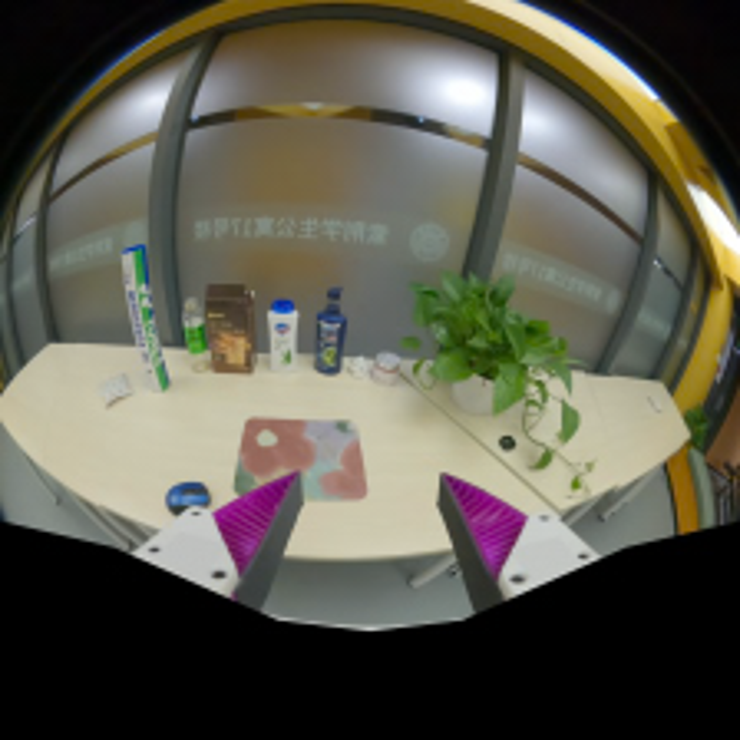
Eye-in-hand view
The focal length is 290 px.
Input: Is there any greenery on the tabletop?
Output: Yes, there is a leafy green plant in a white pot.
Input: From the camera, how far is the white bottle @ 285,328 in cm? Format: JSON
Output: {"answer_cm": 70.4}
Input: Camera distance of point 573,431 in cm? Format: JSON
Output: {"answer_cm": 51.7}
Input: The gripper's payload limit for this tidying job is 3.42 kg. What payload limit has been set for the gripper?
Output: 3.42 kg
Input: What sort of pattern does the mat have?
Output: Large, soft floral-like blotches
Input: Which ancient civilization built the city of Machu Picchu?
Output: The Inca built Machu Picchu.
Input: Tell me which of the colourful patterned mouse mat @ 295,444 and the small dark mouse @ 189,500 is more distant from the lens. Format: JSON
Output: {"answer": "colourful patterned mouse mat"}
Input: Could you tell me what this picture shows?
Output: A two-fingered gripper faces a pale table holding bottles, a box, a tall tube, a mat, a mouse and a leafy potted plant, with frosted glass panels behind.
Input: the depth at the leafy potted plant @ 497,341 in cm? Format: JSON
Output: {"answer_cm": 62.3}
